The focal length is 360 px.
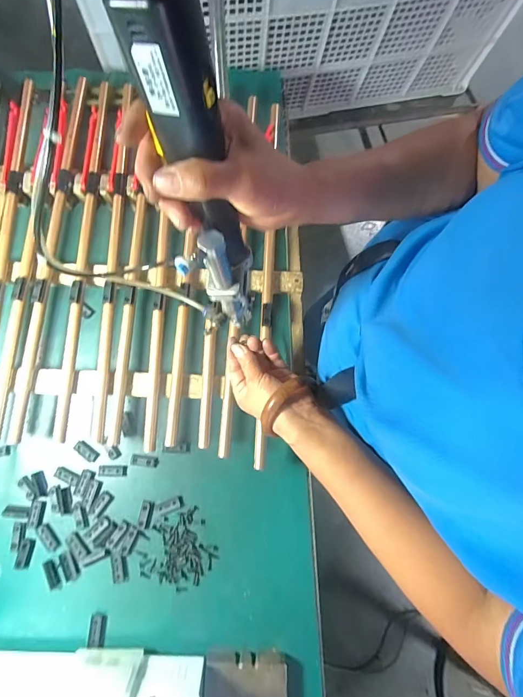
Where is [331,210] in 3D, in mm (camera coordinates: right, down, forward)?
(56, -119, 291)

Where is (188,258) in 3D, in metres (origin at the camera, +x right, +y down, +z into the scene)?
(-0.053, -0.067, 0.249)

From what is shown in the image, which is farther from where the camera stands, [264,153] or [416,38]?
[416,38]

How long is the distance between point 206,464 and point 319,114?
1030 millimetres

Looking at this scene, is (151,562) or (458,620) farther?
(151,562)

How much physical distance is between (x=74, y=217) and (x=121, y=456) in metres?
0.414

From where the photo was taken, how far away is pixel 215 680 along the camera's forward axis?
0.499m

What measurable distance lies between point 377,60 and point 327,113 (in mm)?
187

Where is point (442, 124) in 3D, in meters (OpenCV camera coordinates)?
(0.165, -0.210, 0.318)

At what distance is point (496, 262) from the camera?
0.784 feet

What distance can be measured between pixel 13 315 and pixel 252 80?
2.116 ft

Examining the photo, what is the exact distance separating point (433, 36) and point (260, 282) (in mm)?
859

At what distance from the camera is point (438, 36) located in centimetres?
84.4

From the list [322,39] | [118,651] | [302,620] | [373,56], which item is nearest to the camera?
[118,651]

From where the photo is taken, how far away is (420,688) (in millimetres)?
1359

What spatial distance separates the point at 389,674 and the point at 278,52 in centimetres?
186.4

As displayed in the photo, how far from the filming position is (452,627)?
1.061 ft

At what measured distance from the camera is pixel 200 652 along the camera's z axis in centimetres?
50.7

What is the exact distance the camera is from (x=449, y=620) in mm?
324

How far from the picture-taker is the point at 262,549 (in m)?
0.554

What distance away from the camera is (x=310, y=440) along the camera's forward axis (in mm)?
386

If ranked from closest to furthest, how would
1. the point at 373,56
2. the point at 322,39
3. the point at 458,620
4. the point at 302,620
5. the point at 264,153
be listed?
1. the point at 264,153
2. the point at 458,620
3. the point at 302,620
4. the point at 322,39
5. the point at 373,56
